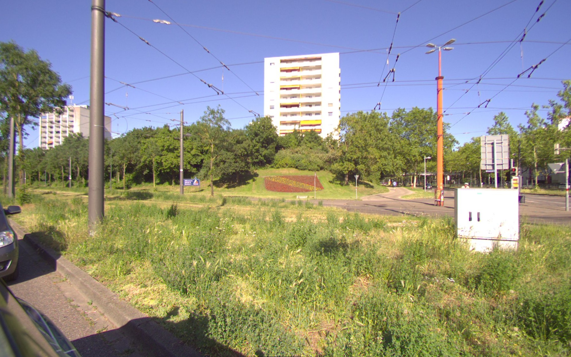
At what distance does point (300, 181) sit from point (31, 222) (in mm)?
40360

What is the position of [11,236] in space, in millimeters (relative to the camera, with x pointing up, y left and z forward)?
(-878, 4106, 4512)

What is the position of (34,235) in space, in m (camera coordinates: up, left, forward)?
(-1.45, 6.35, 7.63)

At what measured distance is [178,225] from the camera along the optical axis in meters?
8.36

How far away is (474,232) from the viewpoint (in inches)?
255

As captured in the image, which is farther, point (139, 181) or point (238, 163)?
point (139, 181)

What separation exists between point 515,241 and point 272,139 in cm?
4837

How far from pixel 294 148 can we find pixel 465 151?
131ft

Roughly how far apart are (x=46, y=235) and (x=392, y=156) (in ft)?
228

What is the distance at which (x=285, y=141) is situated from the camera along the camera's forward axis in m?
59.4

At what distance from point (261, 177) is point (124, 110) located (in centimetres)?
3545

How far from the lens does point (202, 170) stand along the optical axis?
55.5m

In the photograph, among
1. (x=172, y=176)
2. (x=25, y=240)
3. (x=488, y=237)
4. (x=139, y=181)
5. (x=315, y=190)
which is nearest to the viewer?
(x=488, y=237)

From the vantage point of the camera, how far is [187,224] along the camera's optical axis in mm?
7414

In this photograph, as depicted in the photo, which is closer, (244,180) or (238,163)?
(238,163)

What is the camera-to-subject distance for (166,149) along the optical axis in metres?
51.7

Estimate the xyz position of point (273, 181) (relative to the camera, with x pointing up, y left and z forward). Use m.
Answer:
(-0.57, 1.23, 48.89)

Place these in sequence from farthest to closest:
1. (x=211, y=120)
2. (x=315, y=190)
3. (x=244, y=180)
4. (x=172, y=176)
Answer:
1. (x=172, y=176)
2. (x=244, y=180)
3. (x=315, y=190)
4. (x=211, y=120)

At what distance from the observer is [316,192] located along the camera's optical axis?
4307 cm

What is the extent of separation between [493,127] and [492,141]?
1215 inches

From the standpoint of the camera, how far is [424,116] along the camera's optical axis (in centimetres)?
6932

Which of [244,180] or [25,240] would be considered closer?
[25,240]

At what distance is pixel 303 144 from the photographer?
2516 inches
